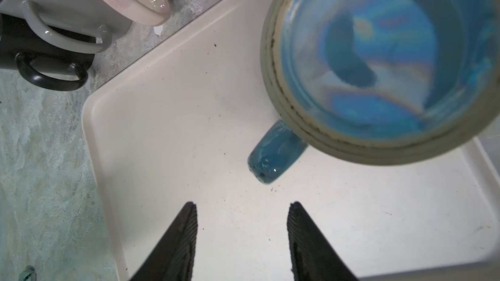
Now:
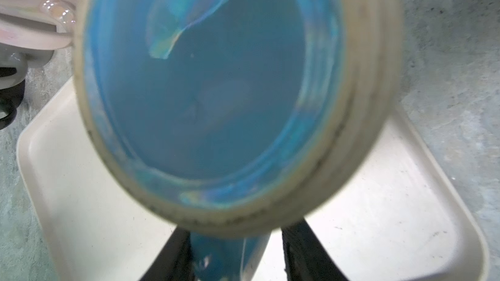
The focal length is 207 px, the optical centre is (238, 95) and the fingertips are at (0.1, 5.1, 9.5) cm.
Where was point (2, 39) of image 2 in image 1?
[116, 7]
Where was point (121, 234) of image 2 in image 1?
[172, 198]
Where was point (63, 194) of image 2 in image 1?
[119, 157]
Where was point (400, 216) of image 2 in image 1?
[448, 209]
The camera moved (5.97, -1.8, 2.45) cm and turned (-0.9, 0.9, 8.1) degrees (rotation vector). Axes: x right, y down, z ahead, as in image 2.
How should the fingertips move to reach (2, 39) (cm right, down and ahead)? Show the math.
In image 1: (116, 7)
Lens distortion: small
Without the rotation = (116, 7) rotated by (0.9, -0.9, -8.1) degrees = (99, 21)
Shift in x = 99 - 2 = 97 px
Pixels from centre = 99 - 238 = -139 px
Depth = (focal length × move right - pixels from centre × move ahead) / shift = (207 × 5.97 - (-139) × 2.45) / 97 = (1235.79 - (-340.55)) / 97 = 1576.34 / 97 = 16.3 cm
Right of the camera ≈ -18.7 cm
Down from the camera ≈ -4.2 cm
Offset = (right, down, depth) - fingertips = (-18.7, -4.2, 16.3) - (0.1, 5.1, 9.5) = (-18.8, -9.3, 6.8) cm
Would the fingertips close on that exact spot? no
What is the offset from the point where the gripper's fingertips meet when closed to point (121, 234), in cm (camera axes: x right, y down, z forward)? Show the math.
In image 1: (172, 198)
Lens distortion: small
Without the rotation = (172, 198) rotated by (0.9, -0.9, -8.1) degrees = (184, 203)
Shift in x = 184 - 121 = 63 px
Pixels from centre = 184 - 238 = -54 px
Depth = (focal length × move right - pixels from centre × move ahead) / shift = (207 × 5.97 - (-54) × 2.45) / 63 = (1235.79 - (-132.3)) / 63 = 1368.09 / 63 = 21.7 cm
Right of the camera ≈ -12.4 cm
Down from the camera ≈ 13.7 cm
Offset = (right, down, depth) - fingertips = (-12.4, 13.7, 21.7) - (0.1, 5.1, 9.5) = (-12.5, 8.6, 12.2) cm
Would the fingertips close on that exact spot? no
